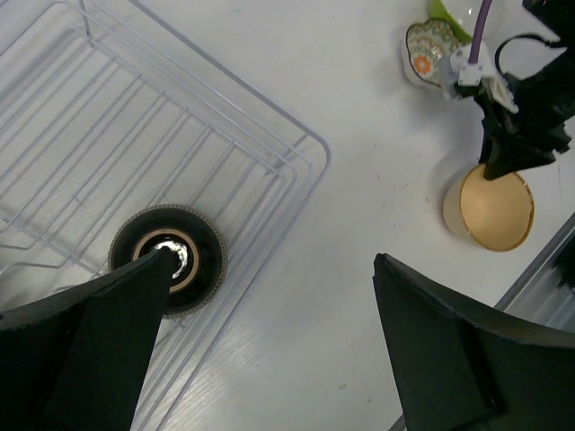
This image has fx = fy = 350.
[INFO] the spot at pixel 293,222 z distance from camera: 41.9cm
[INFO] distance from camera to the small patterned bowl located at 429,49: 49.2cm
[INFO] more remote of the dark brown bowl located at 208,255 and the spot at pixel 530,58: the spot at pixel 530,58
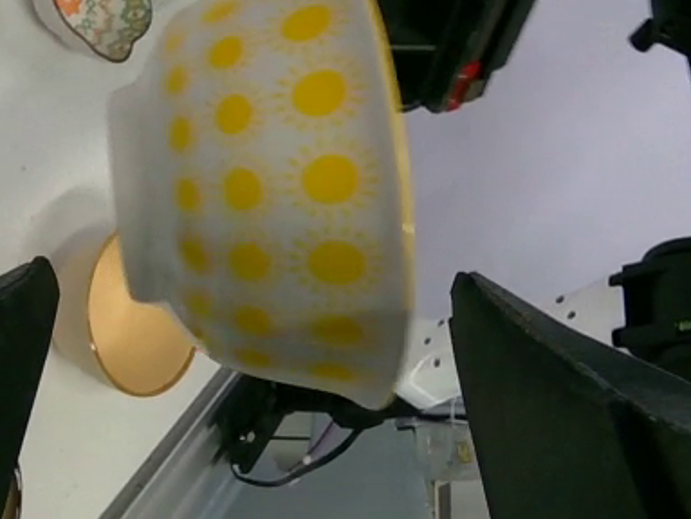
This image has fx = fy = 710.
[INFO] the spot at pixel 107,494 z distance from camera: 48.5cm
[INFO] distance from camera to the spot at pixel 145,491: 51.7cm
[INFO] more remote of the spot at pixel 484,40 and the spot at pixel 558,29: the spot at pixel 558,29
